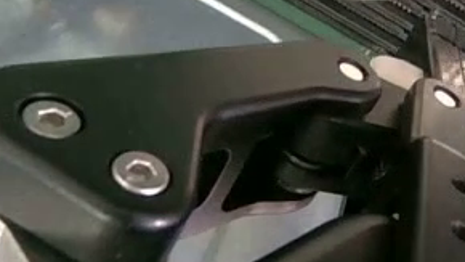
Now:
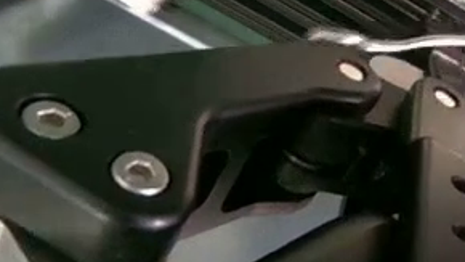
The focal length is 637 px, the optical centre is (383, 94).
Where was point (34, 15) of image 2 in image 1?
out of view
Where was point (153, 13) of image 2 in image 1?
out of view
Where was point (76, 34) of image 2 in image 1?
out of view
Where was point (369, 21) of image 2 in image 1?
out of view
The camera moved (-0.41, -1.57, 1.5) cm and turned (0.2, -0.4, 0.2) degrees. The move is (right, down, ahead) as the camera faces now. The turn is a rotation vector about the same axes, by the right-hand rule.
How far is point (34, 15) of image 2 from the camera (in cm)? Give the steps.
Match in image 1: out of view, so can't triangulate
Estimated depth: about 15.2 cm
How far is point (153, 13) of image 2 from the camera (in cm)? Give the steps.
Match in image 1: out of view, so can't triangulate
Estimated depth: about 17.0 cm
